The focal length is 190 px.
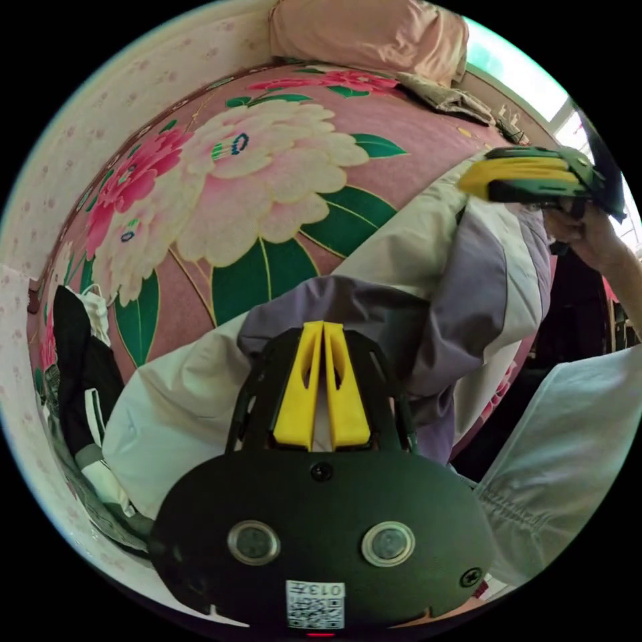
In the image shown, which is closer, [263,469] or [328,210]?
[263,469]

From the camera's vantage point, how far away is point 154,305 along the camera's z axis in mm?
227

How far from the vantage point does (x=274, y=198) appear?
9.67 inches

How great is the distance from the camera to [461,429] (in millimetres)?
175

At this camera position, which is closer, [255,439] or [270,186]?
[255,439]

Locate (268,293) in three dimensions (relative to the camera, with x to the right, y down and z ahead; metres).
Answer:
(-0.068, -0.040, 0.224)

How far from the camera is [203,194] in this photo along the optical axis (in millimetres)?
252

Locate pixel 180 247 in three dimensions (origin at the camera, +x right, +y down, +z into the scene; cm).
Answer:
(-23.2, -12.8, 23.8)

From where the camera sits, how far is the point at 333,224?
23.6 centimetres

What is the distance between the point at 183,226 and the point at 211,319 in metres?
0.190

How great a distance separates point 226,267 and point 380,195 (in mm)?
252

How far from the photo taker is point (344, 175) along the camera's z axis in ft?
0.810

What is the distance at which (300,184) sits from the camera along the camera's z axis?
0.814ft

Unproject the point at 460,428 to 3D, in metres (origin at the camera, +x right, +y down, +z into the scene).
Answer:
(0.170, 0.127, 0.176)

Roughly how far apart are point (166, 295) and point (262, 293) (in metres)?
0.167

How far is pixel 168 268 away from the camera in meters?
0.234

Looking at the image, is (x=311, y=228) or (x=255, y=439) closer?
(x=255, y=439)

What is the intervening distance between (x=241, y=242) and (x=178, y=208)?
0.622 feet

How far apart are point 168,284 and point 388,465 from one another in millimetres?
336

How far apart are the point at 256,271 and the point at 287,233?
67mm

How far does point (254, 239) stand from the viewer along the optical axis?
0.775 ft
